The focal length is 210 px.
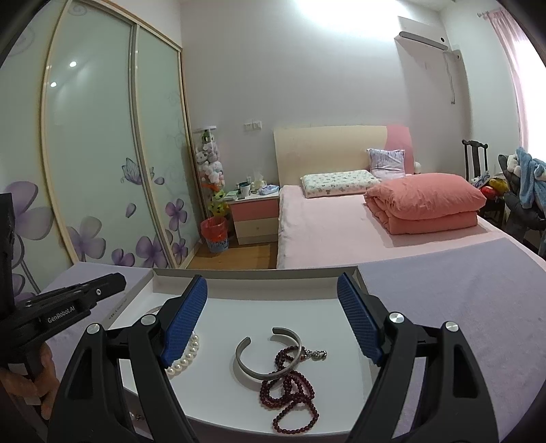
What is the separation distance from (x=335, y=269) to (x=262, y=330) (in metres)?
0.122

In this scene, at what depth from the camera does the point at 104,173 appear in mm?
907

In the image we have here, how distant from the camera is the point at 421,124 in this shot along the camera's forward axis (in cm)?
172.5

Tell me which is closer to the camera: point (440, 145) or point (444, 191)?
point (444, 191)

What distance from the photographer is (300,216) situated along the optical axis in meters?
1.338

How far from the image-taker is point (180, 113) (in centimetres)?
178.6

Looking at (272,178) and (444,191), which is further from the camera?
(272,178)

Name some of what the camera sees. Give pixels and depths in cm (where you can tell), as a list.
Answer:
- red bin (214,233): 185.3 cm
- dark red bead string (290,391)
- white tray (239,282): 28.7 cm
- pink bed (341,224): 115.6 cm
- open metal cuff (263,361): 17.8 cm
- nightstand (254,217): 190.2 cm

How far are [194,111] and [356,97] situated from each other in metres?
1.671

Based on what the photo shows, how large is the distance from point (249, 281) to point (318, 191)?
1432 mm

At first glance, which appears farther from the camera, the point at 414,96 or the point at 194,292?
the point at 414,96

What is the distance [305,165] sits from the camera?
1.961m

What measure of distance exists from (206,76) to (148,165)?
1201 mm

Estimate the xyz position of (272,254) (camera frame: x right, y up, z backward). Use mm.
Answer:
(-6, -281, -1782)

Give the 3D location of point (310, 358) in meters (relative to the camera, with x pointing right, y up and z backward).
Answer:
(0.038, -0.136, -0.175)

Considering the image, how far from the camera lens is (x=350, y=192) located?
5.213ft

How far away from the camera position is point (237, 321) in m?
0.236

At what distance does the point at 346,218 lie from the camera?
1218mm
